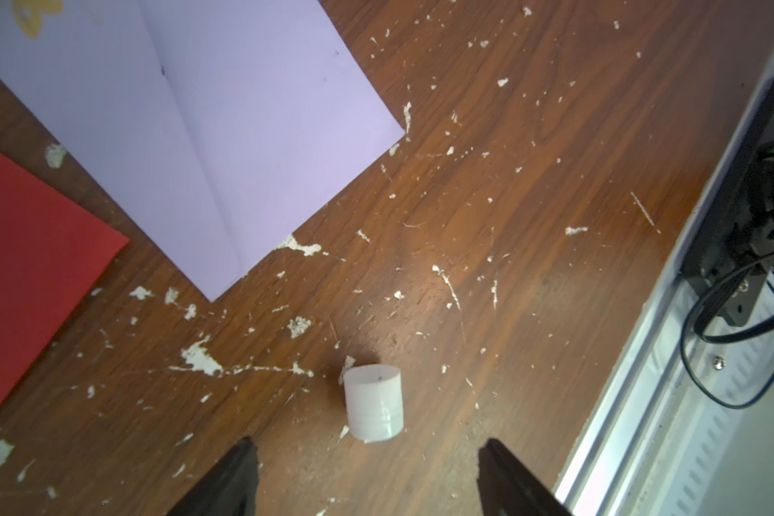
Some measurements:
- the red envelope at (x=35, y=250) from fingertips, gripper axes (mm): left by 112, up by 53, forward by 29
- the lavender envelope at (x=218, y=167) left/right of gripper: left
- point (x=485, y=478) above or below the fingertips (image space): below
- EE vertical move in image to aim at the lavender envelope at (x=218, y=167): up
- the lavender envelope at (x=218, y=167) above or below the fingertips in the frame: above
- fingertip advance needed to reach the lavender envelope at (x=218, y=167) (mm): 59
